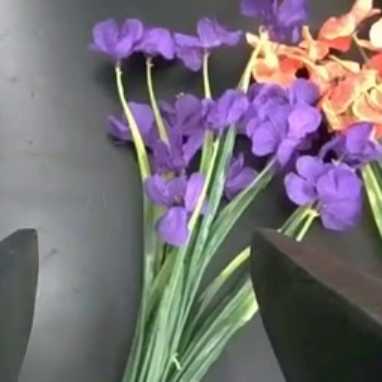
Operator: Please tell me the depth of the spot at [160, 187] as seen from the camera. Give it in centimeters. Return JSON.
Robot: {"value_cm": 23.2}
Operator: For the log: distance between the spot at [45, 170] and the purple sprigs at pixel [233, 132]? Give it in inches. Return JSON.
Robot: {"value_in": 3.8}
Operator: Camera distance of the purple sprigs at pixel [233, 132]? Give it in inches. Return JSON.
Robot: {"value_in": 9.2}
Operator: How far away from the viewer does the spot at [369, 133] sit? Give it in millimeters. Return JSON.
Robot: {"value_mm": 229}
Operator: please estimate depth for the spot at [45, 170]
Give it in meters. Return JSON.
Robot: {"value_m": 0.245}
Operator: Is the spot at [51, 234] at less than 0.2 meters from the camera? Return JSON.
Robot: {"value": false}
